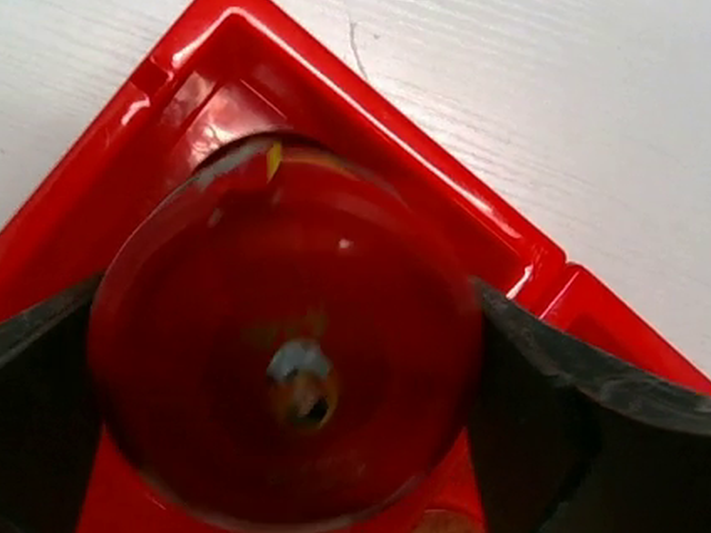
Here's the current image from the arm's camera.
Operator: The red lid — how wide is it in reality? Reply in plain English.
Robot: Roughly 2.4 in.
Operator: Measure the red lid seen at (284, 332) to the red tray seen at (237, 69), straight line. Reply in plain English.
Robot: Roughly 3.8 in.
Operator: How much distance separates the camera from the red lid? Reply in plain English.
Robot: It's about 3.9 in away.
